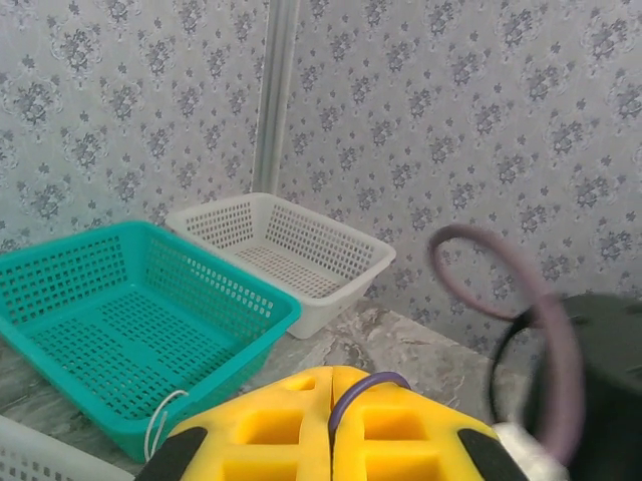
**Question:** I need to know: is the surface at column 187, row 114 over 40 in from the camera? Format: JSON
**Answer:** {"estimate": false}

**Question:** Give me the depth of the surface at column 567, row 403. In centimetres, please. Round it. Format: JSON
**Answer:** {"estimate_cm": 14}

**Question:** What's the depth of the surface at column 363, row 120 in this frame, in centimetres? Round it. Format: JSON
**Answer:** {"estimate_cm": 73}

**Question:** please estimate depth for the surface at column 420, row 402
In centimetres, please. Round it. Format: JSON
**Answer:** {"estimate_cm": 7}

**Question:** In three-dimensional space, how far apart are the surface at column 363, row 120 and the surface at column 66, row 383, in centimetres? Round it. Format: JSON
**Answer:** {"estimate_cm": 60}

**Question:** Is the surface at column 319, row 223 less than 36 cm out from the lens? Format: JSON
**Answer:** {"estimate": false}

